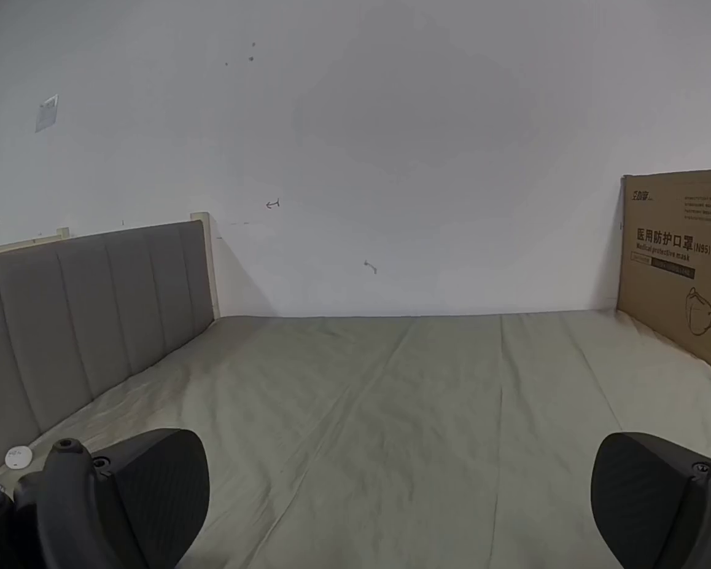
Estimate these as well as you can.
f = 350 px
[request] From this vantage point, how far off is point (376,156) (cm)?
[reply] It's 109 cm away.
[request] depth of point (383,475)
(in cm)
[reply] 45 cm from the camera.
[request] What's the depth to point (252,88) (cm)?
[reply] I'd estimate 109 cm.
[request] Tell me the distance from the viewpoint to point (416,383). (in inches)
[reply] Roughly 28 in from the viewpoint.
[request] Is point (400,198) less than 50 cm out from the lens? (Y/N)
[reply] N
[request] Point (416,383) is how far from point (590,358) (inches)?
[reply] About 17 in.
